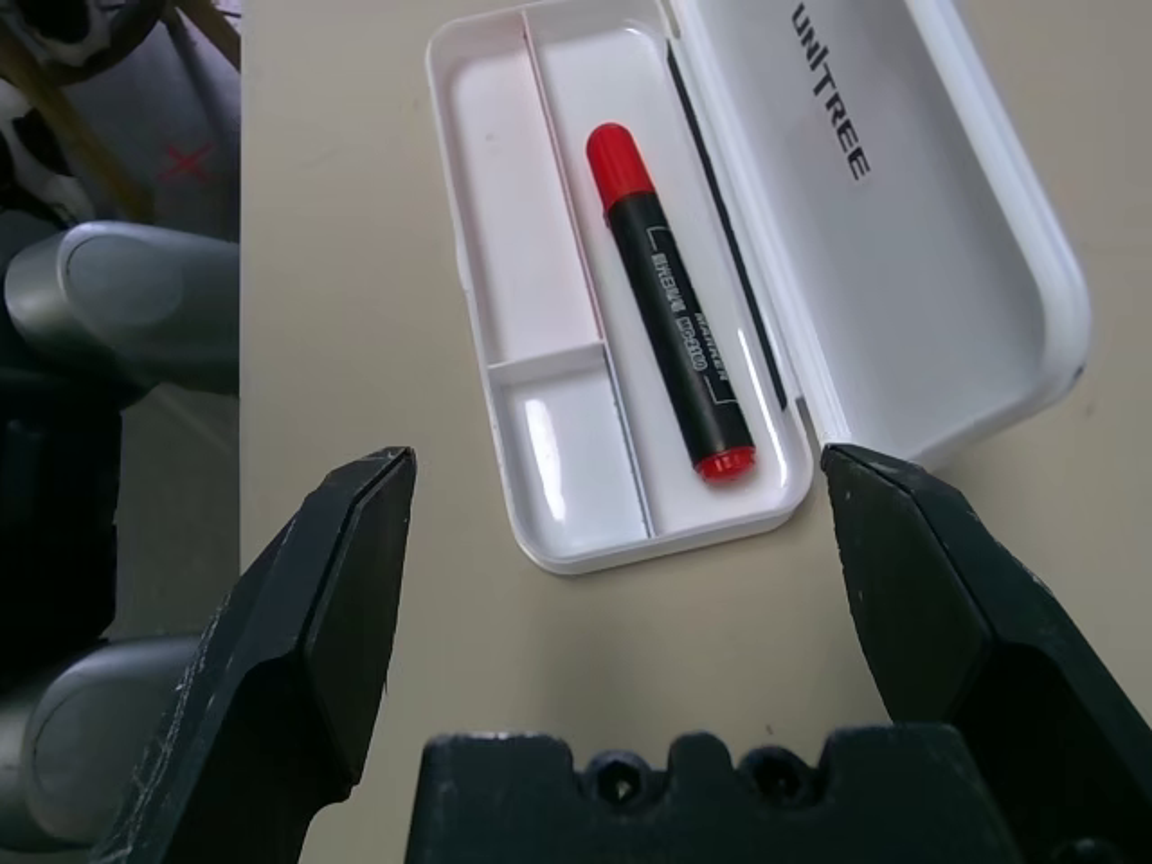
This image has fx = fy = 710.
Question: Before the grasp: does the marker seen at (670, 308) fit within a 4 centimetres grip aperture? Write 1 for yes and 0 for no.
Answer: 1

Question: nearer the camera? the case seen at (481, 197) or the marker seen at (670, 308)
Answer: The marker

